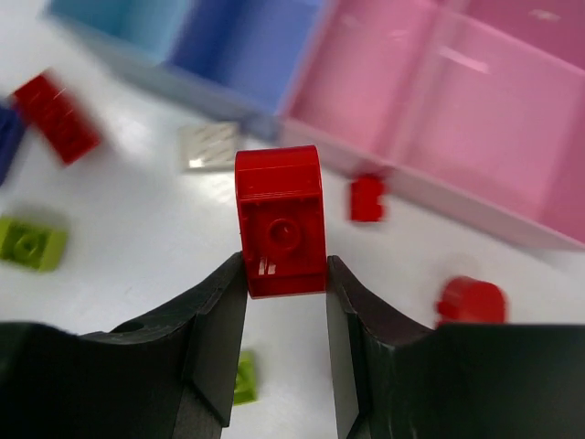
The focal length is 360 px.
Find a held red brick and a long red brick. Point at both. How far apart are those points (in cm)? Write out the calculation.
Held red brick: pixel (279, 219), depth: about 12.9 cm
Long red brick: pixel (55, 114), depth: about 25.3 cm
Difference in the image plane: about 18.3 cm
Depth difference = 25.3 - 12.9 = 12.4 cm
Distance = sqrt(difference in the image plane^2 + depth difference^2) = sqrt(18.3^2 + 12.4^2) = 22.1 cm
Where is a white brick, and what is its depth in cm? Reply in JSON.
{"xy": [213, 147], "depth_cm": 26.1}
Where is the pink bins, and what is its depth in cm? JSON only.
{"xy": [475, 137], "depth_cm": 29.1}
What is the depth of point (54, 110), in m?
0.252
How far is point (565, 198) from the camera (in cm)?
27.6
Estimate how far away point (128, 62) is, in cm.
22.3
